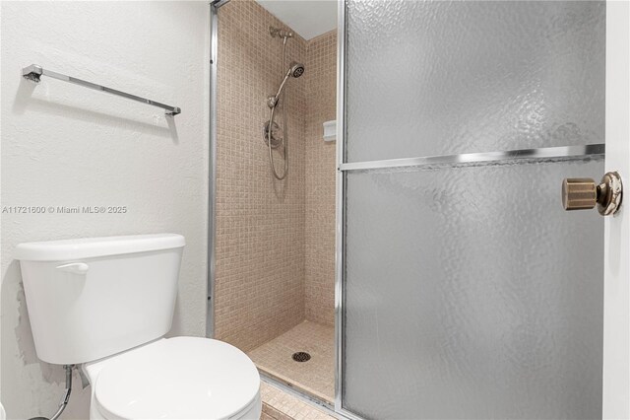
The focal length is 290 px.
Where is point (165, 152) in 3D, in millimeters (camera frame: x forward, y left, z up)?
(1239, 627, 242)

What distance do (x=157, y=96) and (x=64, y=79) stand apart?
335mm

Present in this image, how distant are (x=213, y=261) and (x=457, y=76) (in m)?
1.24

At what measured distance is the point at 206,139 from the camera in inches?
55.3

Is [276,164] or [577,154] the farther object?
[276,164]

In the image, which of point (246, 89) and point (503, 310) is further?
point (246, 89)

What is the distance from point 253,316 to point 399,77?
1373 mm

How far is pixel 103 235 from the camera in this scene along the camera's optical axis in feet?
3.41

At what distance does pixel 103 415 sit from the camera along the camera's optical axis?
0.65 metres

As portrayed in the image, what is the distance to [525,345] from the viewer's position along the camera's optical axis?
72 centimetres

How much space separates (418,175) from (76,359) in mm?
1135

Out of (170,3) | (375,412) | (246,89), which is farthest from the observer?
(246,89)

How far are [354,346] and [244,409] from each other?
0.47m

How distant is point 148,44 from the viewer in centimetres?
117

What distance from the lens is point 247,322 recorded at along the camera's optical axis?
160cm

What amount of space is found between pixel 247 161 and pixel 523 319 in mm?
1346

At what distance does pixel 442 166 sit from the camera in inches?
33.0

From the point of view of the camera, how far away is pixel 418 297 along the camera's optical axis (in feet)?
2.88

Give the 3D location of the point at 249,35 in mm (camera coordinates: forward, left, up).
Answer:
(1584, 352, 939)

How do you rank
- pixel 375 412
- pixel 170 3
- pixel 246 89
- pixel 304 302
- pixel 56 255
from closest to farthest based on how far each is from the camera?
1. pixel 56 255
2. pixel 375 412
3. pixel 170 3
4. pixel 246 89
5. pixel 304 302

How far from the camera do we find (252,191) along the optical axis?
1.62m

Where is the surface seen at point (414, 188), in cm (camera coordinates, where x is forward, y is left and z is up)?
(89, -30, 6)
